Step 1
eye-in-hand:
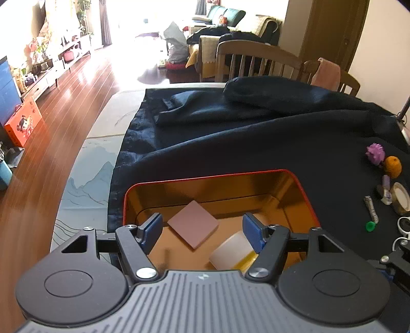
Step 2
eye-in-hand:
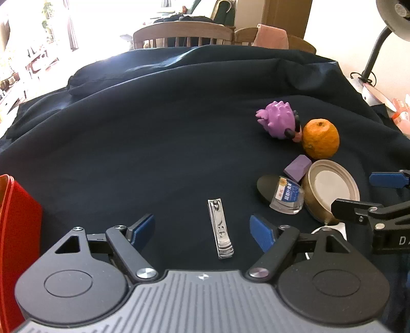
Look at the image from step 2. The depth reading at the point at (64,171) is 194 mm.
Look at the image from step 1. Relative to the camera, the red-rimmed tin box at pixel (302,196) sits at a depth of 184 mm.
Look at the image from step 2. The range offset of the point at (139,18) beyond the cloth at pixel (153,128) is 2555 mm.
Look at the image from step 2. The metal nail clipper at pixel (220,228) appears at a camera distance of 166 mm.
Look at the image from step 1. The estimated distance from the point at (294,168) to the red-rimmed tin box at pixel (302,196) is 113 mm.
